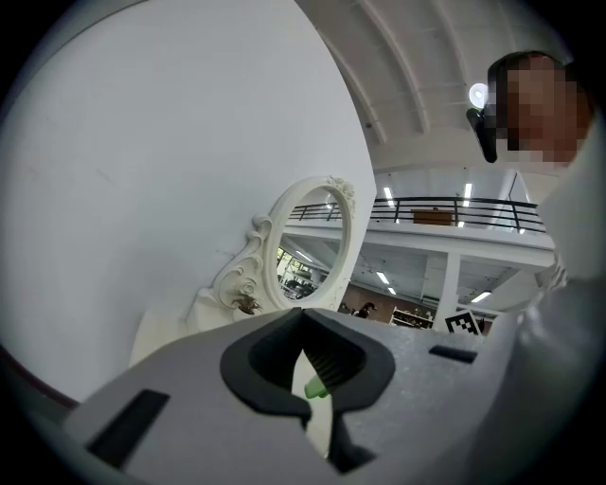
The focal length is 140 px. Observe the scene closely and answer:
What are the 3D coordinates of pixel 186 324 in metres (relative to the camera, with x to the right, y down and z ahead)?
(-0.349, 0.258, 0.315)

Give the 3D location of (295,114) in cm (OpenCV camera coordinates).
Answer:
(-2.9, -54.9, 50.7)

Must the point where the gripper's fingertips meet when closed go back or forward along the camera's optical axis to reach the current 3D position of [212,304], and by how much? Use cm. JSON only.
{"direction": "forward", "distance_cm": 23.8}

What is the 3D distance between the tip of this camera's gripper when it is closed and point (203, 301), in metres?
0.387

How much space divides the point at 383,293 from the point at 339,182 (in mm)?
6715

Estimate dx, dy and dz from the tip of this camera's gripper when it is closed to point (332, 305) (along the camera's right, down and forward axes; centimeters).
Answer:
(16.8, 33.9, 66.4)

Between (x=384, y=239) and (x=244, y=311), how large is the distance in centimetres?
319.5

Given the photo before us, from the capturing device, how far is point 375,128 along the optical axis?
3.590m

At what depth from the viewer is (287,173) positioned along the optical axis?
0.529 metres

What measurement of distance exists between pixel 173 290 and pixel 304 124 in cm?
80.2

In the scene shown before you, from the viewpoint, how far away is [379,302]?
5689 millimetres

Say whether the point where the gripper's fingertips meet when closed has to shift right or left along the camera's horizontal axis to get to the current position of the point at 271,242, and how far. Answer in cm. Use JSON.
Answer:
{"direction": "left", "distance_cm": 11.2}

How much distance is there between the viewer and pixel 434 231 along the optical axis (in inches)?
82.27

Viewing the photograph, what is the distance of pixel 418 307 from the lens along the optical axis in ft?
15.411

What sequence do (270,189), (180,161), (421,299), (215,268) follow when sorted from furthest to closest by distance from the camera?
(421,299) → (270,189) → (215,268) → (180,161)

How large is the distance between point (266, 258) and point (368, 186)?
1.033m

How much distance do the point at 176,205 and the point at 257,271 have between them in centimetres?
30.8

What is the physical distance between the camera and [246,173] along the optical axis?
421 millimetres

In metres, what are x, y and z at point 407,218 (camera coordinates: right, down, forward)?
(2.369, -0.455, 2.762)

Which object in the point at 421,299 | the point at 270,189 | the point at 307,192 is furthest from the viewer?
the point at 421,299

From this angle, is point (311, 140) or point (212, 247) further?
point (311, 140)

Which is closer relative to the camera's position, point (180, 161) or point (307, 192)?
point (180, 161)

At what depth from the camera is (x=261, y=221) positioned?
441mm

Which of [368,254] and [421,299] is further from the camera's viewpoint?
[421,299]

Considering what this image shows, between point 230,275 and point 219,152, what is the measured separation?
370 mm

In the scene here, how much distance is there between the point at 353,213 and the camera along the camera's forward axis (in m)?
0.801

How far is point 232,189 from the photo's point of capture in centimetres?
39.8
